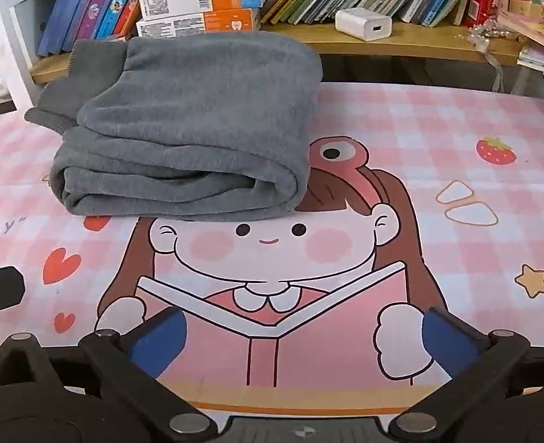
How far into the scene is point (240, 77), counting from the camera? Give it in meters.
roughly 0.287 m

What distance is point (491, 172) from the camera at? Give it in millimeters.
roughly 276 mm

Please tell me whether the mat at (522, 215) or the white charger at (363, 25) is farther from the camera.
the white charger

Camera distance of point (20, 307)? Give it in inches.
roughly 8.9 in

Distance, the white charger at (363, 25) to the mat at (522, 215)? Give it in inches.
roughly 10.2 in

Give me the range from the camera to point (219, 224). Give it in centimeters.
roughly 26.3 cm

